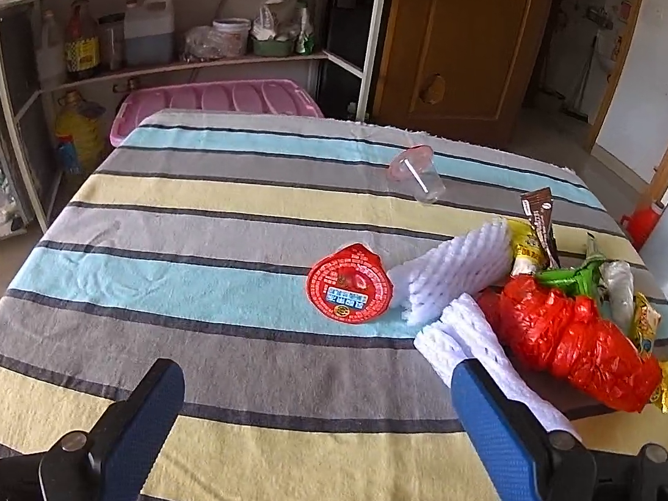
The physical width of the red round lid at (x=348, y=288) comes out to 5 cm.
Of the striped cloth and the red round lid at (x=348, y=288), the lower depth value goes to the striped cloth.
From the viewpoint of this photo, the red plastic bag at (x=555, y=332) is 18 cm away.
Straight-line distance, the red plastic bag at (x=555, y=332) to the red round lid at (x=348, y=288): 12 cm.
